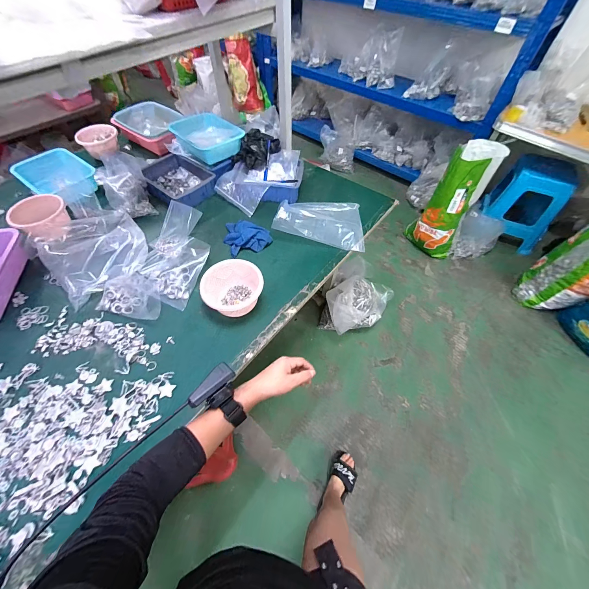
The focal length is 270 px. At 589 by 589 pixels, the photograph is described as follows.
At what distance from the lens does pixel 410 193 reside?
6.219 feet

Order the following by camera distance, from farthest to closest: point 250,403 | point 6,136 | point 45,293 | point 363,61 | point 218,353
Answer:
point 363,61 > point 6,136 > point 45,293 > point 218,353 > point 250,403

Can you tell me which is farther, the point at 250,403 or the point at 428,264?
the point at 428,264

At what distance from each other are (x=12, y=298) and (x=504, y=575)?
1736mm

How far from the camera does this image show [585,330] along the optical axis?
129.0cm

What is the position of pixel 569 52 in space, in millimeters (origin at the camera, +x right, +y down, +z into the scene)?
(1369, -1200, 1341)

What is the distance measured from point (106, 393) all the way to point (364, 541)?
101.0cm

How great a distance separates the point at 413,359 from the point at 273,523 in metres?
0.90

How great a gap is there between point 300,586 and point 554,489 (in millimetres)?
1177

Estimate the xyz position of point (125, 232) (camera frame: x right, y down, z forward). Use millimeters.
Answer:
(-512, -188, 817)

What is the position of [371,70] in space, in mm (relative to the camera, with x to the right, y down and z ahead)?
(507, -1481, 1786)

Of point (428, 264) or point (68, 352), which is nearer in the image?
point (68, 352)

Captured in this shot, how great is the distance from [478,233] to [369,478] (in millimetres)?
1501

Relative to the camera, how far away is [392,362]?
131.8cm

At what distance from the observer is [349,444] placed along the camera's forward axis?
3.693 ft

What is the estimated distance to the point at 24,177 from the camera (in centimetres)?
89.8

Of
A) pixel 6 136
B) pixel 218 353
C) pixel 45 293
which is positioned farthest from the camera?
pixel 6 136

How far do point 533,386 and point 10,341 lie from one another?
190.7 centimetres

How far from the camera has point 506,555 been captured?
940mm

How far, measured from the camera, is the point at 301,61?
2.01m

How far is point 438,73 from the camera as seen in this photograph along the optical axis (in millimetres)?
1603

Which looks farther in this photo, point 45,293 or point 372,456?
point 372,456

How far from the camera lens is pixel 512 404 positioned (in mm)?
1210
